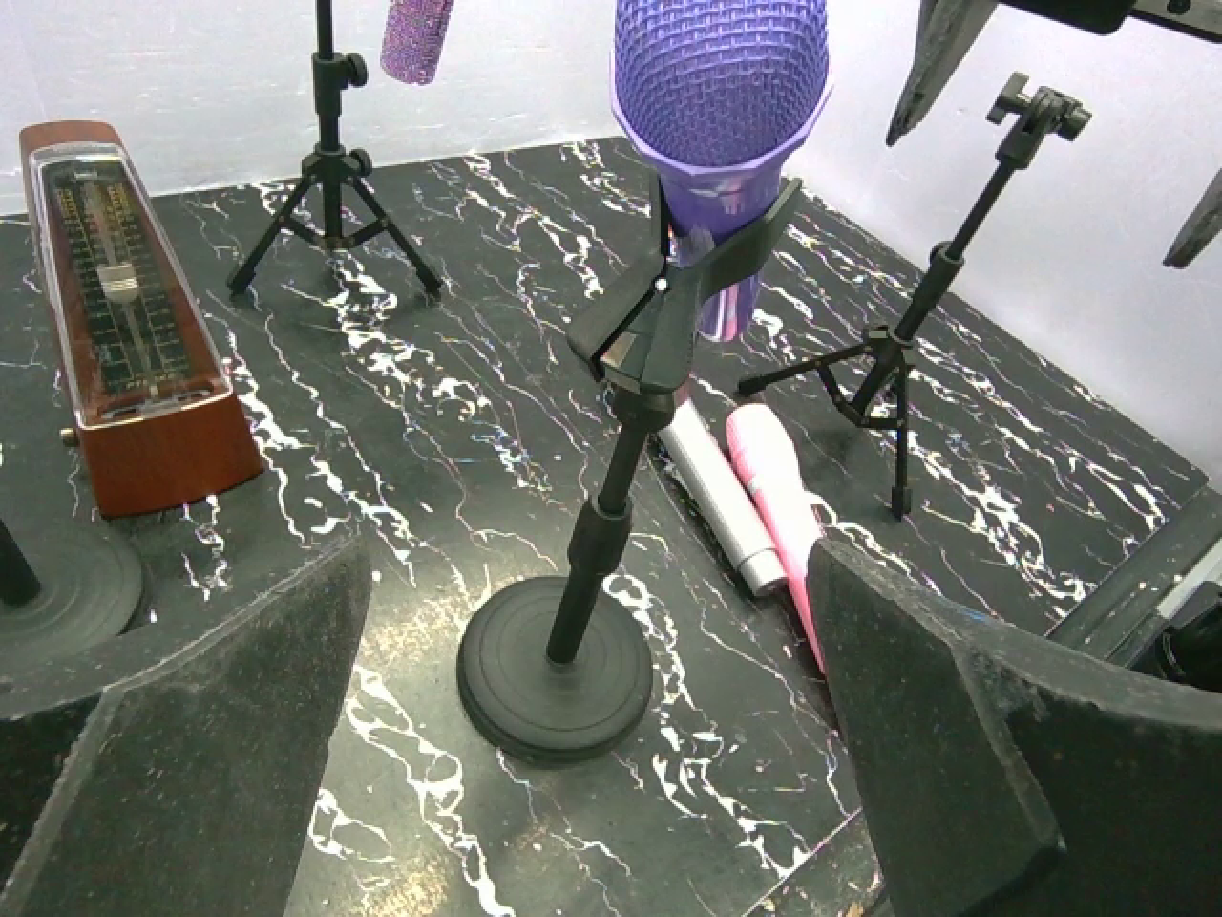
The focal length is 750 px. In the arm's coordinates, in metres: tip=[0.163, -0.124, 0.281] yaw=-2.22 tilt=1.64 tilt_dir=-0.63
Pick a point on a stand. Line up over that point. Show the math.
Stand: pixel (608, 507)
Going straight down, the gripper lands at: (465, 905)
Error right in the image ≈ 0.031 m
Error up in the image ≈ 0.114 m
Image right, in the arm's axes = (cos(yaw), sin(yaw)) = (cos(-2.22), sin(-2.22)) = (-0.605, -0.797)
Image up, in the arm's axes = (-sin(yaw), cos(yaw)) = (0.797, -0.605)
Move = error right × image right + error up × image up = 0.031 × (-0.605, -0.797) + 0.114 × (0.797, -0.605) = (0.072, -0.094) m
New position = tip + move = (0.163, -0.124) + (0.072, -0.094) = (0.235, -0.218) m
Length of the move = √(0.072² + (-0.094)²) = 0.118 m
Lined up before the move (within 0.02 m)? 0.118 ≥ 0.02, so no
